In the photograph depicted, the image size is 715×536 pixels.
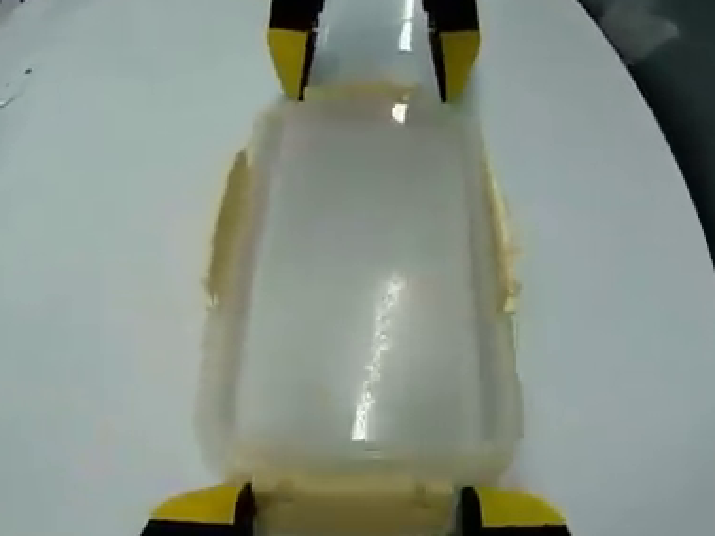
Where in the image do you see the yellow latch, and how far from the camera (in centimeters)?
(347, 508), 10.6 centimeters

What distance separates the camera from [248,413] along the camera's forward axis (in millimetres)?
130

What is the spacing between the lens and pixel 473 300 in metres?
0.147

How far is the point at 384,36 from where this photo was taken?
243 mm

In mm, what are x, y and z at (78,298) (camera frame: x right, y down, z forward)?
(-131, 11, 155)

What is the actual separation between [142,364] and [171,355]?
1.4 centimetres

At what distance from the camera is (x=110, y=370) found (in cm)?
13.9

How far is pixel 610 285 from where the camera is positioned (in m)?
0.151

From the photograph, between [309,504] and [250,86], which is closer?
[309,504]

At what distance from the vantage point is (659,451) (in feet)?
0.380

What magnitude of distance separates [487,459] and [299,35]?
0.625 feet

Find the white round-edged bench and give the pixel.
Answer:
[6, 290]

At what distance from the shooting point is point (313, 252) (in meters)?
0.159

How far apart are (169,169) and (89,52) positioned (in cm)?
24.8

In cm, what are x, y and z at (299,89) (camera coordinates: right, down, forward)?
(-2.8, -8.8, 18.3)

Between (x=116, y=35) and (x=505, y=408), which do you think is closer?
(x=505, y=408)

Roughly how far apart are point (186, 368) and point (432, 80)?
0.654 feet

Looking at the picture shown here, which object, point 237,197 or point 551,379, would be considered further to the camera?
point 237,197

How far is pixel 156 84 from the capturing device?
23.2 cm

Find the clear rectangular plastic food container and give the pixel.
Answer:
(362, 305)
